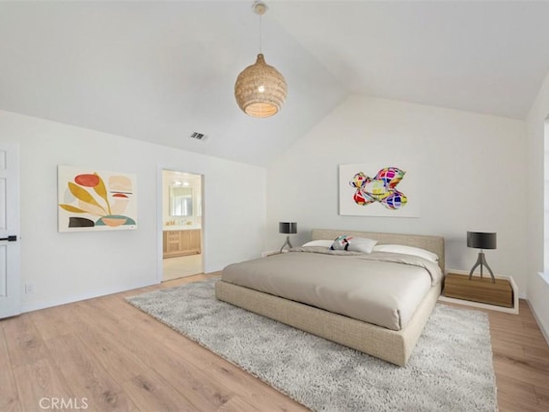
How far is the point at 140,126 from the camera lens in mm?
3888

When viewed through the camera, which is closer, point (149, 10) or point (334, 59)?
point (149, 10)

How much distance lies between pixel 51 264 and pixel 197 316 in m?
2.07

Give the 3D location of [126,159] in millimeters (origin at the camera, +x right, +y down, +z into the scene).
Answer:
(-2271, -712, 4032)

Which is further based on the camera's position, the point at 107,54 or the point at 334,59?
the point at 334,59

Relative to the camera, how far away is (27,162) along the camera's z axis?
3.13 m

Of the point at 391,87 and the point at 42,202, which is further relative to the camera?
the point at 391,87

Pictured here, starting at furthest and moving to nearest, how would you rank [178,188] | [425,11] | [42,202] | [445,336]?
[178,188] > [42,202] > [445,336] > [425,11]

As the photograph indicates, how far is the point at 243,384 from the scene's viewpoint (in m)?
1.86

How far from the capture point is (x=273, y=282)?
9.38 feet

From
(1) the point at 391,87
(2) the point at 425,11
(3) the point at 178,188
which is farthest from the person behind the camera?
(3) the point at 178,188

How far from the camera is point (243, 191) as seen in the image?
590 cm

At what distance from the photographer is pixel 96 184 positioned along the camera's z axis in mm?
3648

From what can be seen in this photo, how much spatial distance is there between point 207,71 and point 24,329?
3473 mm

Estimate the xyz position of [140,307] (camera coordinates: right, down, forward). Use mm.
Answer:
(-1658, 1250, 3244)

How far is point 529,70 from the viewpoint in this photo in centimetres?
252

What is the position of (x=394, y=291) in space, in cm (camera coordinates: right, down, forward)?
(101, 73, 229)

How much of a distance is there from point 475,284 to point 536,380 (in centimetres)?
167

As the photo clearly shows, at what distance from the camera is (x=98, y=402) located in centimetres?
166

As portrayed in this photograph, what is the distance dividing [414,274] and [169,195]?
6626mm

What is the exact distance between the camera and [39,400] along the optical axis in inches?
65.5

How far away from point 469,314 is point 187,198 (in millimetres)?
6924

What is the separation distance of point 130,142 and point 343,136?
146 inches
